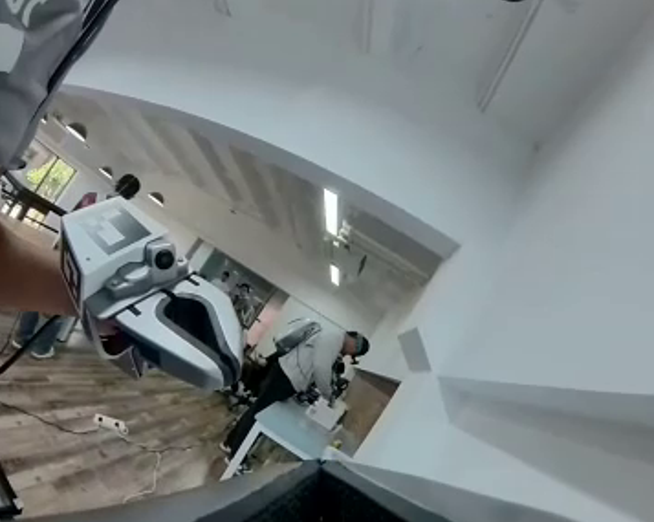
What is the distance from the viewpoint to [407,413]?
1028mm

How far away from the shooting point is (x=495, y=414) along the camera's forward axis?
0.734 meters

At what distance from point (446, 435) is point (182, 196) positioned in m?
5.602

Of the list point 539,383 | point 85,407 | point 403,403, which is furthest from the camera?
point 85,407

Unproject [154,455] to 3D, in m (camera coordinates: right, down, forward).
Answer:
(-1.248, 1.309, 1.443)

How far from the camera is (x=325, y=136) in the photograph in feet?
5.356

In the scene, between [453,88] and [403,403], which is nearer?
[403,403]

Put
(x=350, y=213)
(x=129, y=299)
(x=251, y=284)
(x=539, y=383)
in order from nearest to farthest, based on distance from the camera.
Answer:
(x=129, y=299)
(x=539, y=383)
(x=350, y=213)
(x=251, y=284)

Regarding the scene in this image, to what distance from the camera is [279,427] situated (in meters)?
1.526

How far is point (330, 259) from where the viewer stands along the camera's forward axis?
4.655m

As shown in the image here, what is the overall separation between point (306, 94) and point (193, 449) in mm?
2788

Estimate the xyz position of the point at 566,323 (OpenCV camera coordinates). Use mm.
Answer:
(523, 104, 488)

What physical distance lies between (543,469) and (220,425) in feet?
9.795

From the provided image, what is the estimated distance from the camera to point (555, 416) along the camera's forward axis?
0.479 meters

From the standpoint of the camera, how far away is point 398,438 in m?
0.983

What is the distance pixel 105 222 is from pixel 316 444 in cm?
185.2

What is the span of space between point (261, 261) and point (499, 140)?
152.64 inches

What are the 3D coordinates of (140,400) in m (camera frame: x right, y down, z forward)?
(-1.721, 1.177, 1.999)

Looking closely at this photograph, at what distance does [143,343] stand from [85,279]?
7.2 cm

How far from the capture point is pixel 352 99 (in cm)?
173.3

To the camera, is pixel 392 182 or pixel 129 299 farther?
pixel 392 182

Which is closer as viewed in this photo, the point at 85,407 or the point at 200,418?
the point at 85,407

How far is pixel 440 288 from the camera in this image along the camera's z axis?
1275 millimetres
